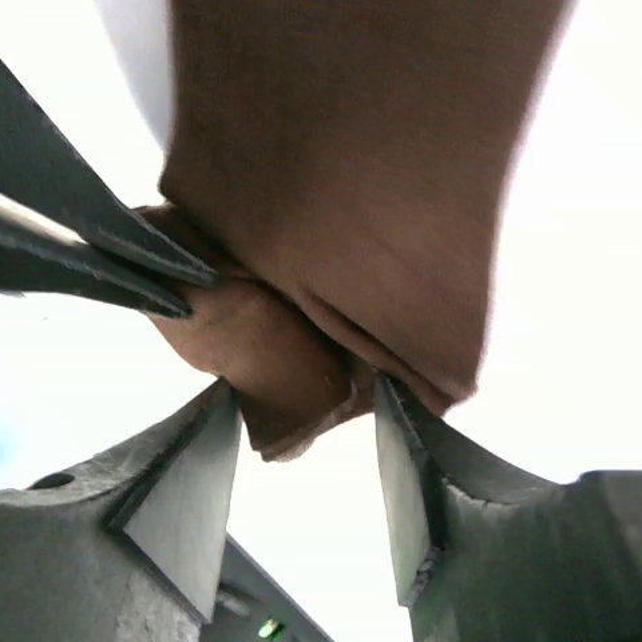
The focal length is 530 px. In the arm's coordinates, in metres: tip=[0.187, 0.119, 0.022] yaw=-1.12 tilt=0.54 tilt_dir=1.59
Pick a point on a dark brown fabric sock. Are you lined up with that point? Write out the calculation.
Dark brown fabric sock: at (345, 139)
Going straight down, the gripper lands at: (309, 383)
Offset right in the image ≈ 0.007 m
Offset up in the image ≈ 0.068 m
Image right, in the arm's axes = (cos(yaw), sin(yaw)) = (cos(-1.12), sin(-1.12)) = (0.436, -0.900)
Image up, in the arm's axes = (-sin(yaw), cos(yaw)) = (0.900, 0.436)
Move = offset right · image right + offset up · image up = 0.007 · (0.436, -0.900) + 0.068 · (0.900, 0.436) = (0.064, 0.023) m
Goal = tip + move = (0.187, 0.119) + (0.064, 0.023) = (0.251, 0.142) m
Length of the move = √(0.064² + 0.023²) = 0.068 m
Lined up (within 0.02 m)? 0.068 ≥ 0.02, so no
